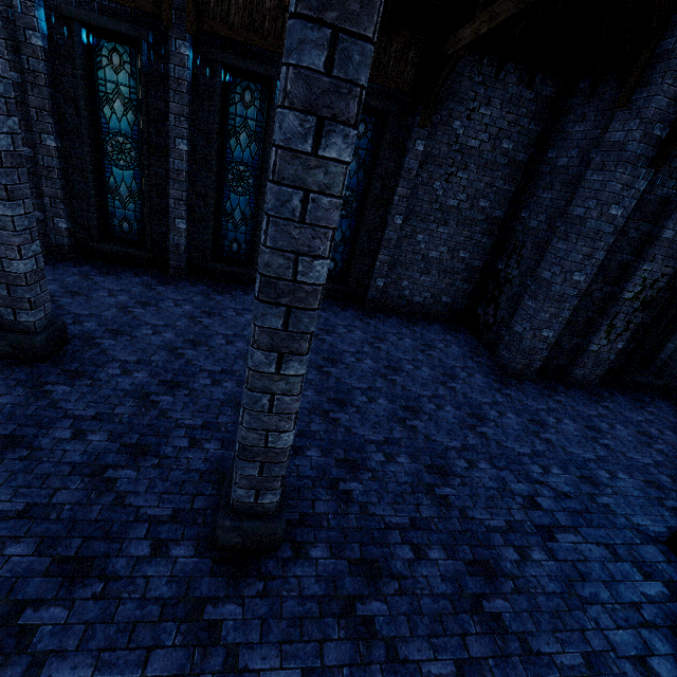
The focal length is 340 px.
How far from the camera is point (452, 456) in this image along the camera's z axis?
19.3ft

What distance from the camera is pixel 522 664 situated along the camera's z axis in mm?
3412

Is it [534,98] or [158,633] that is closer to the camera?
[158,633]

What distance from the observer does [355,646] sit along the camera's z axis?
3.24m

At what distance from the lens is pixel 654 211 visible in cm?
763

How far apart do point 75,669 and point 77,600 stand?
1.74 feet

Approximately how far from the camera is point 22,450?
4234 mm

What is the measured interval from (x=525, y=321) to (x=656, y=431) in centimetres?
407

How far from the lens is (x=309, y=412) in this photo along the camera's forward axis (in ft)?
19.9

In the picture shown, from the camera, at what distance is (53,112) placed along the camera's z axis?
798 cm

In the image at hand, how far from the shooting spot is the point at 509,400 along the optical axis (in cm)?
803

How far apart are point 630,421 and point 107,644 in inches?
426

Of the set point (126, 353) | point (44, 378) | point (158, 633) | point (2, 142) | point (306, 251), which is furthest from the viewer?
point (126, 353)

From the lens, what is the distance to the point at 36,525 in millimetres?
3543

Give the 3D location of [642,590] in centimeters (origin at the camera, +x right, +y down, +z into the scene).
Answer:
(401, 332, 446)

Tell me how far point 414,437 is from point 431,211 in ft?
22.7

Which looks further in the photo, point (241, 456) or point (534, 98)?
point (534, 98)

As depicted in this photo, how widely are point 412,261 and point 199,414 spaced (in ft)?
25.7

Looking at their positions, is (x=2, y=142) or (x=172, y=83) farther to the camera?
(x=172, y=83)

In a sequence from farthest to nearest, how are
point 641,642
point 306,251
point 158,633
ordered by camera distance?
1. point 641,642
2. point 158,633
3. point 306,251

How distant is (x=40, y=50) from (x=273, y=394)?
10.0 meters

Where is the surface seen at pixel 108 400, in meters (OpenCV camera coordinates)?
(-3.58, 0.96, 5.26)

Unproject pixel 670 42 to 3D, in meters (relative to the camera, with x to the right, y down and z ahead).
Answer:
(6.06, -5.40, 6.19)
